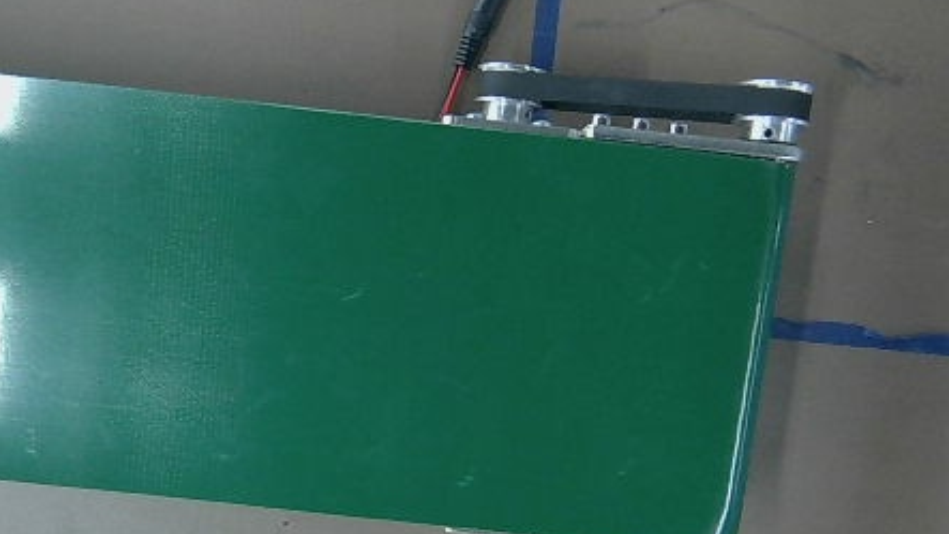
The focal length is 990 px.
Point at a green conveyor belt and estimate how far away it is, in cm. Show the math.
Location: (236, 303)
Edges: (237, 502), (263, 106)
Apparent size = sqrt((263 - 237)^2 + (502 - 106)^2) = 397 px
Real size ≈ 14.7 cm
Depth = focal length * real size / apparent size = 990 * 14.7 / 397 = 36.7 cm
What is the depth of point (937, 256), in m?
0.433
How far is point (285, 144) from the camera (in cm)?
35.9
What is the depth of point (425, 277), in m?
0.366
